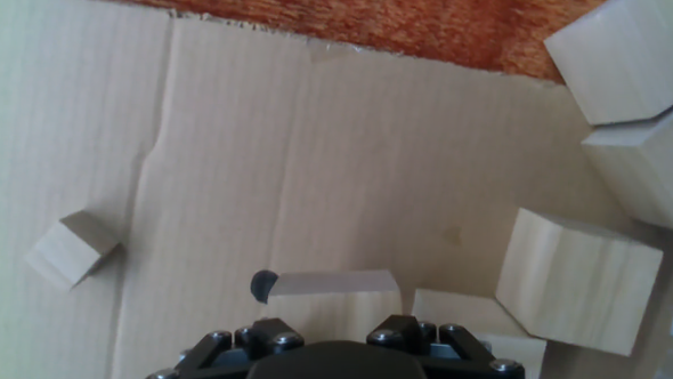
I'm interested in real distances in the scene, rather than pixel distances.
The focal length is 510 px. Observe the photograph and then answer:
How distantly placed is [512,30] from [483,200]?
0.107 m

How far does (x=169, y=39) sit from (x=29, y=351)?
0.701 feet

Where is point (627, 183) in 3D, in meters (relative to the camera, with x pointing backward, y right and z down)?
(-0.301, 0.171, -0.004)

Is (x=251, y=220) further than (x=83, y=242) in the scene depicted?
Yes

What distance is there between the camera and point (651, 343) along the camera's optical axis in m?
0.345

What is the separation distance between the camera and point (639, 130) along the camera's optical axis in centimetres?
27.7

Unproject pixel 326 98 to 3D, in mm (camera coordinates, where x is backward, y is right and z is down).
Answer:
(-314, -6, -55)

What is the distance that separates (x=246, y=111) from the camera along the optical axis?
313 millimetres

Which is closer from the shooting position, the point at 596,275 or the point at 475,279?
the point at 596,275

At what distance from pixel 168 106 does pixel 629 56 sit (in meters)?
0.257

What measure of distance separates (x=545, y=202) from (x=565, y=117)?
0.055 metres

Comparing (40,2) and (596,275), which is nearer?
(596,275)

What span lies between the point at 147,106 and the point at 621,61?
0.265m

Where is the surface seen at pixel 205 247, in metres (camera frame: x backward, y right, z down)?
(-0.324, -0.081, 0.036)

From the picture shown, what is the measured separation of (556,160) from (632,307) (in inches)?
3.83

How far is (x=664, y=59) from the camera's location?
0.262 m

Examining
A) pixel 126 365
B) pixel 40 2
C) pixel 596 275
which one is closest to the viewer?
pixel 596 275

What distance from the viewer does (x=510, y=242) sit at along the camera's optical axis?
12.90 inches

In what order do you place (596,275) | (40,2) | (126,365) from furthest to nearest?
(126,365), (40,2), (596,275)

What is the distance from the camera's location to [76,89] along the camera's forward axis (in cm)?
30.7

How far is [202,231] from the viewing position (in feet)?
1.056

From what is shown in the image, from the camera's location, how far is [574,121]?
322mm

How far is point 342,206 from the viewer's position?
0.323m
